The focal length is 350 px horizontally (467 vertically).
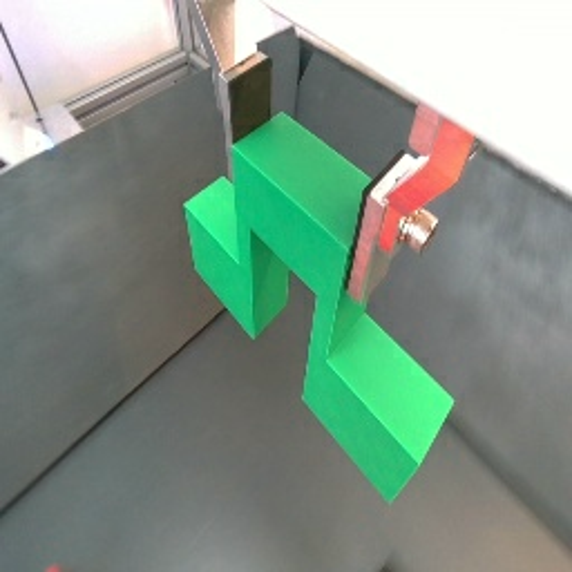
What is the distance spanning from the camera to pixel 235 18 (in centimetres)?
14.1

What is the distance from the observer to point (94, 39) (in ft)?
2.301

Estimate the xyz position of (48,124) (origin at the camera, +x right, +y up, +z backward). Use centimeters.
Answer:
(-42.3, 22.6, -63.4)

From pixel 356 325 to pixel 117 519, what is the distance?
0.963 ft

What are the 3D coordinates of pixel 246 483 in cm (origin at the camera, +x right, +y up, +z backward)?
(-3.3, -14.9, -35.5)

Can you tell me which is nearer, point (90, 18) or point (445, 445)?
point (445, 445)

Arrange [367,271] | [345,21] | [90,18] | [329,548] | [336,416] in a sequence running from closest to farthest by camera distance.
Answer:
[345,21] → [367,271] → [336,416] → [329,548] → [90,18]

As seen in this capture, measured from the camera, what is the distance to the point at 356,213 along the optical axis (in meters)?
0.138

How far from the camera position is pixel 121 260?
1.258 ft

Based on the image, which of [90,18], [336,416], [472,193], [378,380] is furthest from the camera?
[90,18]

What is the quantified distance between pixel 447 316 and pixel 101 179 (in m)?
0.390

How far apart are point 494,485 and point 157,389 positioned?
37.1 centimetres

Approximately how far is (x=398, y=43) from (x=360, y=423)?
0.443ft

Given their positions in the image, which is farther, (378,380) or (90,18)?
(90,18)

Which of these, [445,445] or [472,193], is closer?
[472,193]

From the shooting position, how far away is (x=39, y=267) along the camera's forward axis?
343mm

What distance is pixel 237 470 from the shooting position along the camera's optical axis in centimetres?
36.1

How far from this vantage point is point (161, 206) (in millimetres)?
405

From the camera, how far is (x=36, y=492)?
0.347 metres

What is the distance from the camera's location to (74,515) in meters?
0.338

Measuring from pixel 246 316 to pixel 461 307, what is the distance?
0.263 metres

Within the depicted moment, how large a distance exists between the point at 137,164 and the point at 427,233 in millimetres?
357

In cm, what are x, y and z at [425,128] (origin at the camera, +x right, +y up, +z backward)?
(4.0, 3.3, -9.5)
